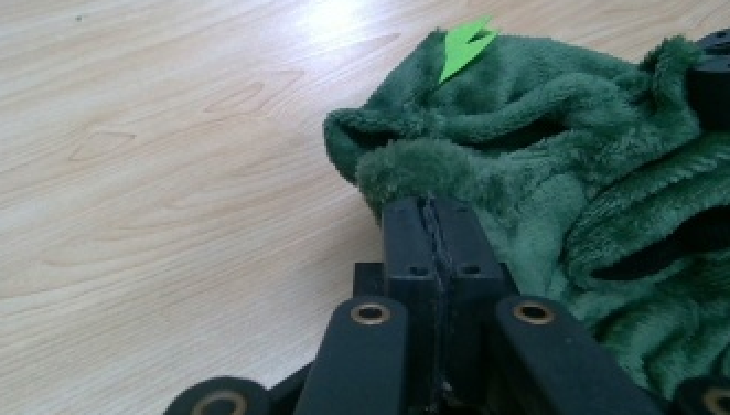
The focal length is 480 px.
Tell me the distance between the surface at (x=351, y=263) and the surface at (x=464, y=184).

roughly 11.2 centimetres

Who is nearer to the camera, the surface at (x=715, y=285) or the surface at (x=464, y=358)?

the surface at (x=464, y=358)

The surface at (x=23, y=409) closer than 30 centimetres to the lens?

yes

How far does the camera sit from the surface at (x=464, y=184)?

roughly 11.2 centimetres

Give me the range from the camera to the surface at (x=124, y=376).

roughly 18.2 centimetres

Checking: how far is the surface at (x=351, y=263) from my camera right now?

roughly 21.6 centimetres

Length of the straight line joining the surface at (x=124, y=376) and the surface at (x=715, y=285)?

roughly 20.8 centimetres

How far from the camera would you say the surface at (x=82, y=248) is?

roughly 21.0 centimetres

